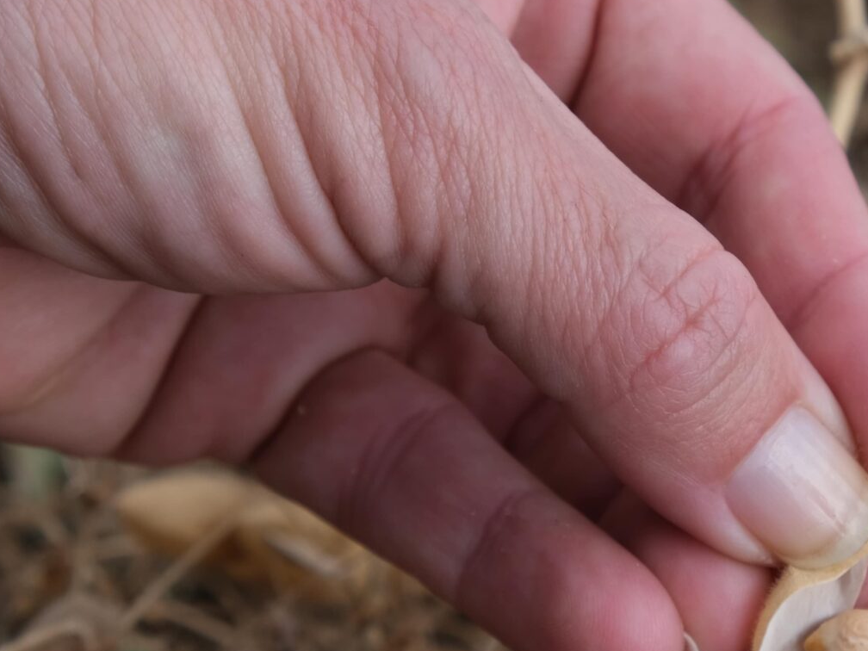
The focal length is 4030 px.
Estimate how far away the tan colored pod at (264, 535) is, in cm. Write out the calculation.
Edge pixels: (115, 495), (383, 579)
Real size ≈ 3.1 cm
Size in pixels = sqrt((383 - 115)^2 + (579 - 495)^2) = 281 px
Depth = focal length * real size / size in pixels = 4030 * 3.1 / 281 = 44.5 cm
